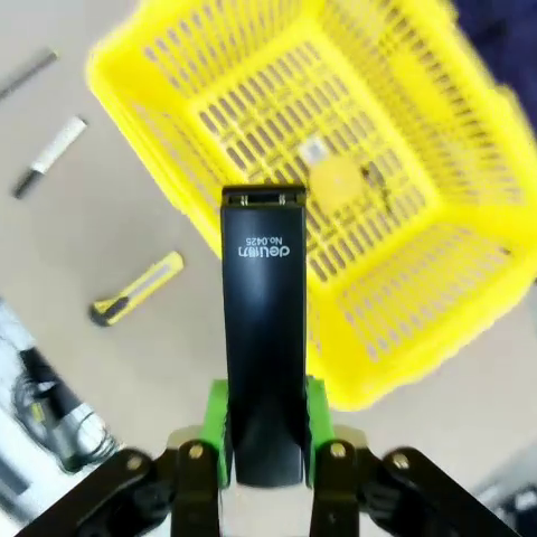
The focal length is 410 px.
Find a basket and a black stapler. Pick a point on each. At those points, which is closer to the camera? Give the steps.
Basket: pixel (440, 236), depth ≈ 41.7 cm
Black stapler: pixel (264, 323), depth ≈ 12.0 cm
Comparison: 12.0 < 41.7
Closer to the camera: black stapler
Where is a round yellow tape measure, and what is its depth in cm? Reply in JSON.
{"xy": [335, 186], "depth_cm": 43.8}
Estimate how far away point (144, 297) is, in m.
0.486
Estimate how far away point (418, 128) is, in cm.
38.6
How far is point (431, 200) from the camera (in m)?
0.456
